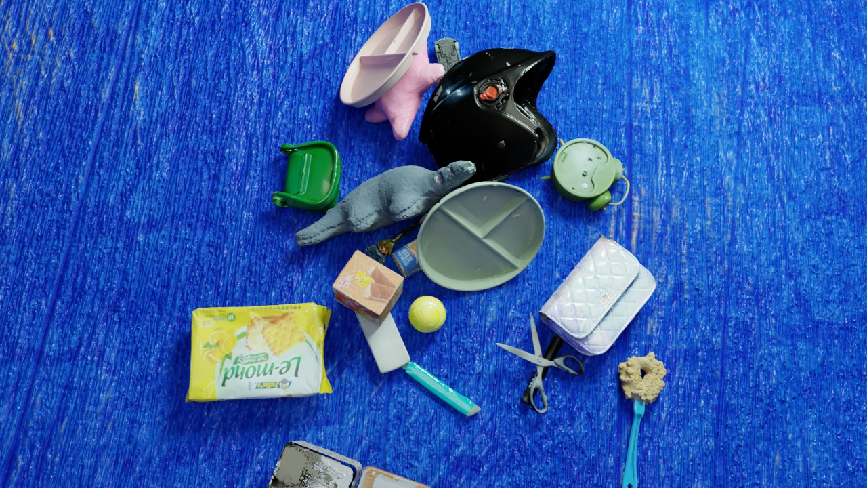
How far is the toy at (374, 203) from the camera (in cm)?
109.3
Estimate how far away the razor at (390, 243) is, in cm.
114.7
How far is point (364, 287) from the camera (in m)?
1.03
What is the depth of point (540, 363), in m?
1.08
